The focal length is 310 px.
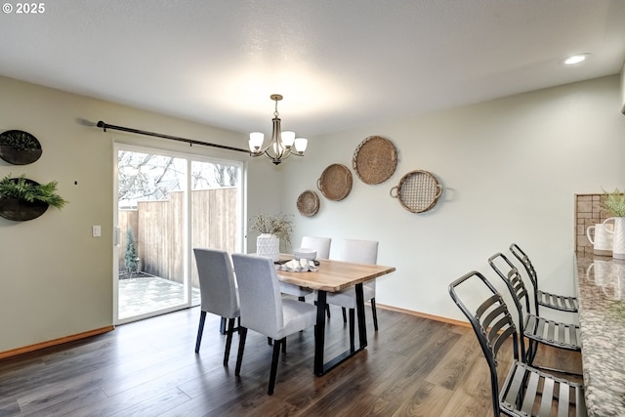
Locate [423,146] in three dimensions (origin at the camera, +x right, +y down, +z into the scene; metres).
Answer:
(1.35, -0.75, 3.78)

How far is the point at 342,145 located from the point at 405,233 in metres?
1.58

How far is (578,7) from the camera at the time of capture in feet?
5.86

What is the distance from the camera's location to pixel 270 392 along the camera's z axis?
215cm

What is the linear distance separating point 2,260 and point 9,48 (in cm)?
175

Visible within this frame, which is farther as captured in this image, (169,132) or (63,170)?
(169,132)

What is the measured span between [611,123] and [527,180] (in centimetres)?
76

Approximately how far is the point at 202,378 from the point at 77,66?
2.66 metres

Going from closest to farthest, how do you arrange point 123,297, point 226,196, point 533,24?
point 533,24
point 123,297
point 226,196

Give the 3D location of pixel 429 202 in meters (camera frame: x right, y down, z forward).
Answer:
(1.38, -0.07, 3.68)

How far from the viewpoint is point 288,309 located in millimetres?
2506

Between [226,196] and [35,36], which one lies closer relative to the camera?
[35,36]

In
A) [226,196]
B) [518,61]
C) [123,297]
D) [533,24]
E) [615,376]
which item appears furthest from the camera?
[226,196]

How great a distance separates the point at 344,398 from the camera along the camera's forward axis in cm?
212

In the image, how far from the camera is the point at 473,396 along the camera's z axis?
2.13 metres

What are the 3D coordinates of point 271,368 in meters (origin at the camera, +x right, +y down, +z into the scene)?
(-0.28, 1.12, 2.18)

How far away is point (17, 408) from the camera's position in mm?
2006

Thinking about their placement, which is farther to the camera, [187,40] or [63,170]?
[63,170]

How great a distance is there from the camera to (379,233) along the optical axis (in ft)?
13.7

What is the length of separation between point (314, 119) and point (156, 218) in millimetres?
2352

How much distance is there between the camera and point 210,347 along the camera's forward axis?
9.58ft

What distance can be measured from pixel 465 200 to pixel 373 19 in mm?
2343

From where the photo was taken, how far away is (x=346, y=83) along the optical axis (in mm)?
2855
